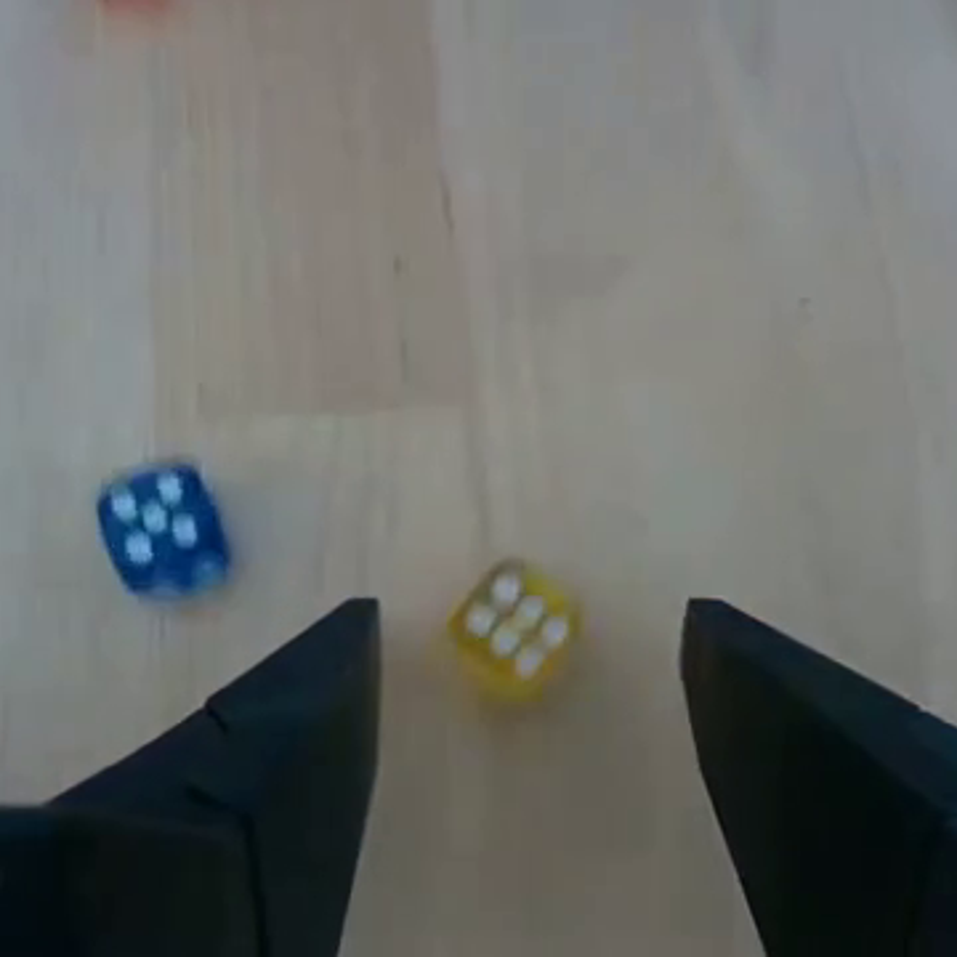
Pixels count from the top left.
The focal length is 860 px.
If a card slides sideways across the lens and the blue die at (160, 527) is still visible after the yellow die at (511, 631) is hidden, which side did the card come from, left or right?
right

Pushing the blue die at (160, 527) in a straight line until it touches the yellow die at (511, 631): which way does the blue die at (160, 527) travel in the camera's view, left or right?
right

